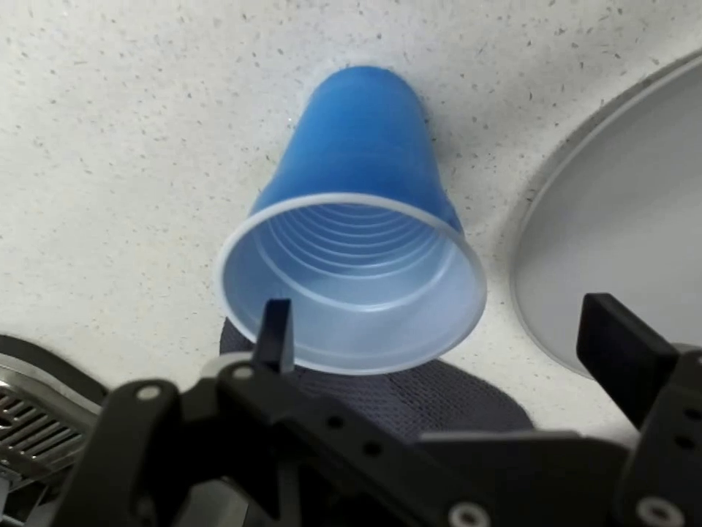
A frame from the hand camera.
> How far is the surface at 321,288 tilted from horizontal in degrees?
65
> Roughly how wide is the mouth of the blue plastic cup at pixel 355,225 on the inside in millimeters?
85
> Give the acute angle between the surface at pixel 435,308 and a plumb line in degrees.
7
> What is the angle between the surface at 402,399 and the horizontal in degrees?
51
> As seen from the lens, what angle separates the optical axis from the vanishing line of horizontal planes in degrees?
46
